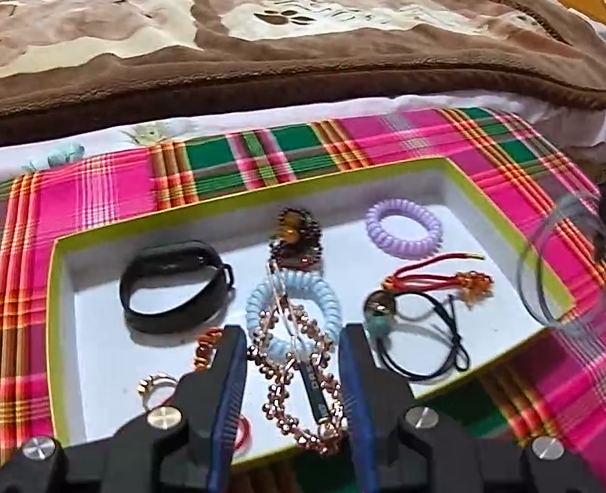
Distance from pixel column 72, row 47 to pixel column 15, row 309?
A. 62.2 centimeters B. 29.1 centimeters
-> A
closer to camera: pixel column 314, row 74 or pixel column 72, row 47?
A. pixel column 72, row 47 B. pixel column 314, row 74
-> B
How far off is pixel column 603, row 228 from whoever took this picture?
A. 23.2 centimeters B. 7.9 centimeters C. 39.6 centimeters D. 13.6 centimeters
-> D
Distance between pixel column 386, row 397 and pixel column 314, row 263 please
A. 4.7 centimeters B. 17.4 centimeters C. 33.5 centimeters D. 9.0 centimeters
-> B
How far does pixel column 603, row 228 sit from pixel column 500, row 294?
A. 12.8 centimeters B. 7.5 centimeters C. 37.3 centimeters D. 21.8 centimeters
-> A
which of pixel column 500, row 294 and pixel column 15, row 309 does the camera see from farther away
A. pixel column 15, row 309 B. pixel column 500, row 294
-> B
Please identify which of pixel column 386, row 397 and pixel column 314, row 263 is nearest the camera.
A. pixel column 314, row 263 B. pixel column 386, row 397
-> B
